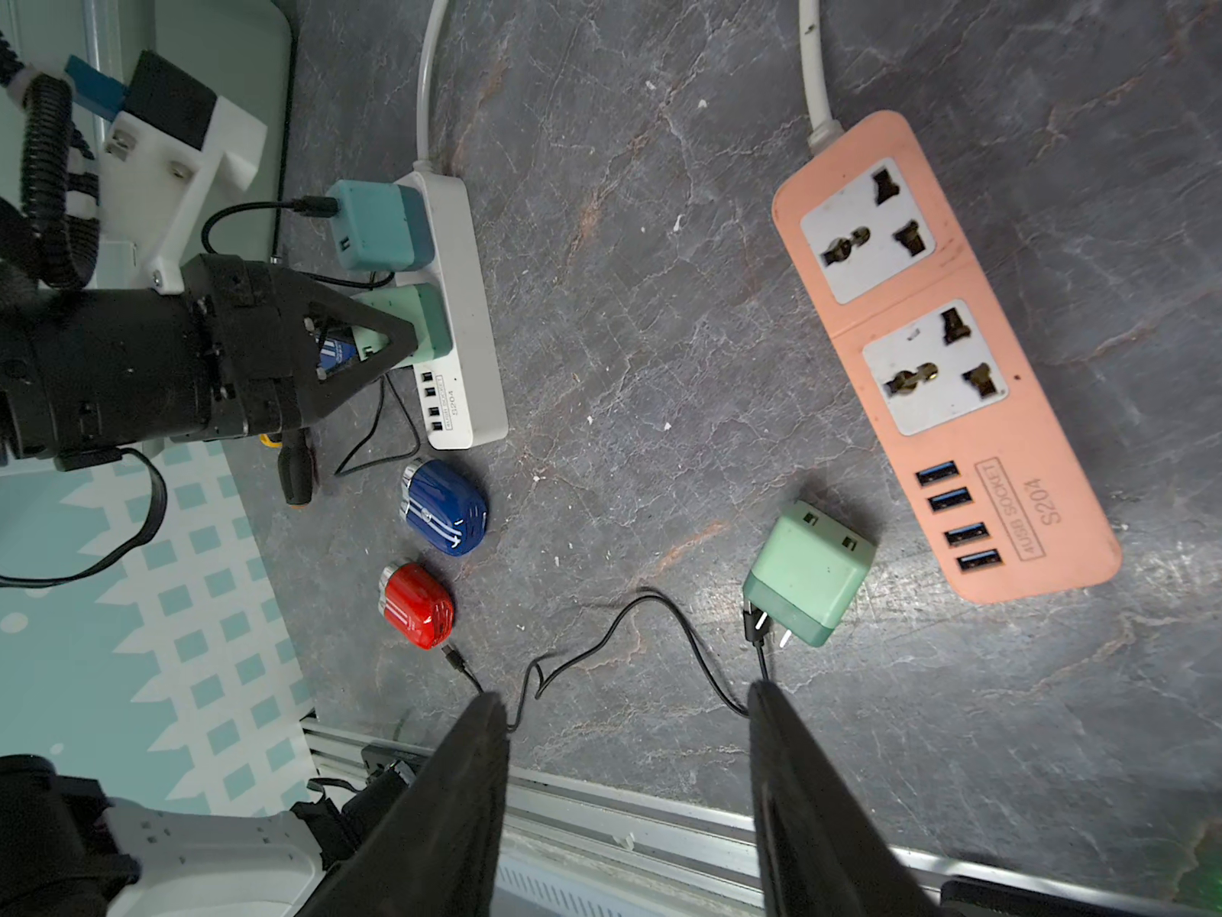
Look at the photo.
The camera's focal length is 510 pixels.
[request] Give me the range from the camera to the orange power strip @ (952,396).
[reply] 17.5 cm.
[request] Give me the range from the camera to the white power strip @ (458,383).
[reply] 32.9 cm.
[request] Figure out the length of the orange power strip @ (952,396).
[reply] 15.9 cm.
